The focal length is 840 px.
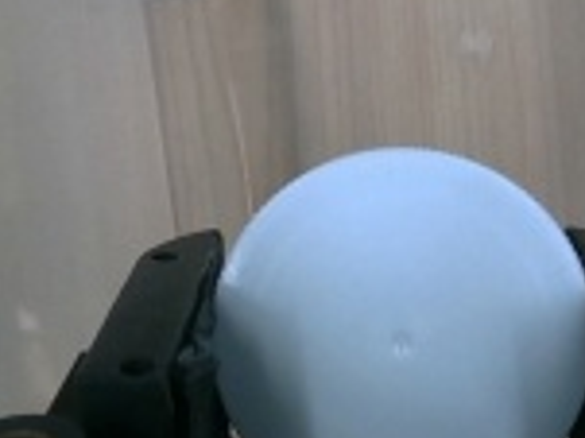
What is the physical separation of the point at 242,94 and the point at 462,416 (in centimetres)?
11.0

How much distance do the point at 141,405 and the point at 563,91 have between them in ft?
0.42

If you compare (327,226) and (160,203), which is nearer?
(327,226)

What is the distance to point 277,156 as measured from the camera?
0.18 metres

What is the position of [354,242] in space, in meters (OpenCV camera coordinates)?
(0.006, 0.002, 0.085)

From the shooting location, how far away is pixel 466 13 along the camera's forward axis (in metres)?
0.17

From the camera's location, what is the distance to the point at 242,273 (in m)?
0.09

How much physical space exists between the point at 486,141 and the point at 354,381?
4.04 inches

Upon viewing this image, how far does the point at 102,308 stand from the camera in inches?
7.35

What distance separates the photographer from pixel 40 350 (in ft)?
0.62

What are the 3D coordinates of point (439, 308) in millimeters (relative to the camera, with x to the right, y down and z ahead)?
(15, 9, 83)

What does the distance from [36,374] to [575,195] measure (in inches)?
4.89

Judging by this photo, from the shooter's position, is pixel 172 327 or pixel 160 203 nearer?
pixel 172 327

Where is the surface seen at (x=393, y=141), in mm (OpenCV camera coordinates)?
(21, -16, 177)

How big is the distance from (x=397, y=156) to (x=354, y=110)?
9.1cm

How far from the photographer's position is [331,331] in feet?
0.28

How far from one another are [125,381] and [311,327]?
0.84 inches

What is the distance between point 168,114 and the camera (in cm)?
18.1

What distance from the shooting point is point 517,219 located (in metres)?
0.09

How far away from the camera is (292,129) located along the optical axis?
0.586 feet

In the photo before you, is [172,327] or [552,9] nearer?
[172,327]
